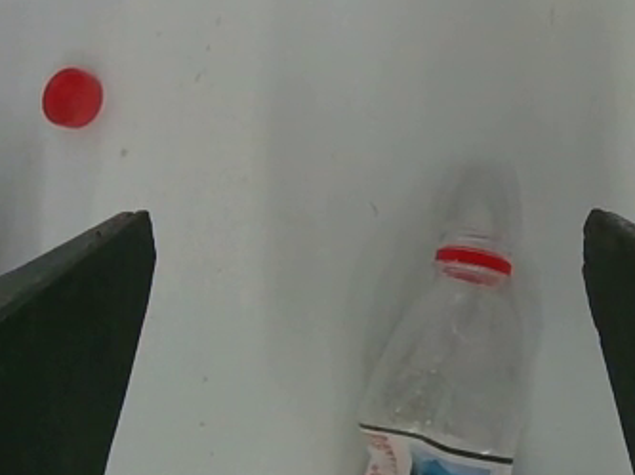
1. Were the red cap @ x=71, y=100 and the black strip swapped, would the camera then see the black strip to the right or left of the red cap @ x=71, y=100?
left
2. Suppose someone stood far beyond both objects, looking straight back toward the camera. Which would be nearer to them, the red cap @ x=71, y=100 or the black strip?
the red cap
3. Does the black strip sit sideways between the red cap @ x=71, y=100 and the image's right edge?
yes
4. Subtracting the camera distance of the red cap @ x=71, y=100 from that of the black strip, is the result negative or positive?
negative
